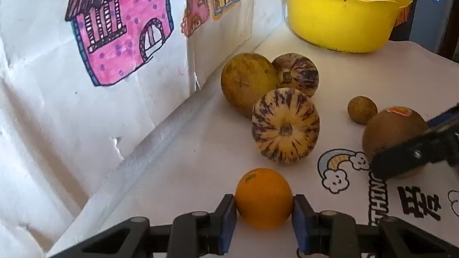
### In a top-to-bottom list of what's in the photo, would the small brown fruit near (360,107) be placed after the small orange near (264,195)?
No

### Does moving the small orange near (264,195) rightward, as the camera sees it, eat into the gap between it and the small brown fruit near (360,107)?
Yes

### Which direction, right or left from the camera's perspective, does the small brown fruit near (360,107) travel if someone pushes it directly toward the small orange near (264,195)?
Left

### If this photo were converted to a disparity image with closer points shown lighter, which would be darker, the small orange near (264,195) or the yellow-green fruit near (249,75)?
The yellow-green fruit

### If a grasp were aimed at the exact centre of this view, on which side of the gripper would the yellow bowl near (346,23) be, right or left?
Right

